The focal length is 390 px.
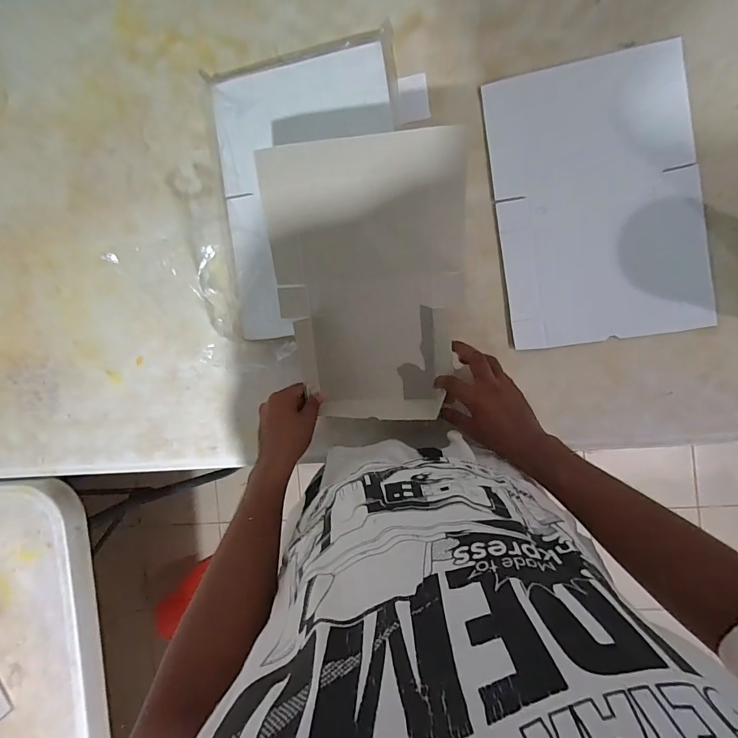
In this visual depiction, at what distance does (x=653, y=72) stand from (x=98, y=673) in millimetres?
1166

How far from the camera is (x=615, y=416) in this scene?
496 mm

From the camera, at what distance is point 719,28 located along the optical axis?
1.543 ft

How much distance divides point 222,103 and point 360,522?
55.1cm

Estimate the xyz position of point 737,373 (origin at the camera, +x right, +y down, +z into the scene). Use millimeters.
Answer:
(444, 5, 475)

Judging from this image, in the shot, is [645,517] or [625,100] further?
[625,100]

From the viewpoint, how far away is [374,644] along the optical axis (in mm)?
191

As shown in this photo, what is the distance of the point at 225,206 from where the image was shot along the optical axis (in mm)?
547

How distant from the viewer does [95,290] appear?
61.3cm

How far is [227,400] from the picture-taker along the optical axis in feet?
1.908

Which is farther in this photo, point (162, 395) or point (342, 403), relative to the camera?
point (162, 395)

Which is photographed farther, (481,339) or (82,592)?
(82,592)

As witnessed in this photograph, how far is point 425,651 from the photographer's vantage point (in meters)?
0.180

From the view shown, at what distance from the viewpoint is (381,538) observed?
0.265m

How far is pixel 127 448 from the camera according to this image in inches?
24.12

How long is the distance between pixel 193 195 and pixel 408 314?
37.0 centimetres

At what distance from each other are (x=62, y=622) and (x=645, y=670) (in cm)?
79.1

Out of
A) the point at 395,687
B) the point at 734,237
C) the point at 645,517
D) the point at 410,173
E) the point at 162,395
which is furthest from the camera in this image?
the point at 162,395

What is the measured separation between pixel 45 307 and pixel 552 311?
0.762m

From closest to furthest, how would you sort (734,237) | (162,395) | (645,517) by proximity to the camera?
(645,517)
(734,237)
(162,395)

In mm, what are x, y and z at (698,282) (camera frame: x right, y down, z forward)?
(400, -105, 479)

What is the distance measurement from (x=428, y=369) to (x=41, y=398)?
623 millimetres

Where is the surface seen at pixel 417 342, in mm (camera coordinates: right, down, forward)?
(64, -35, 514)
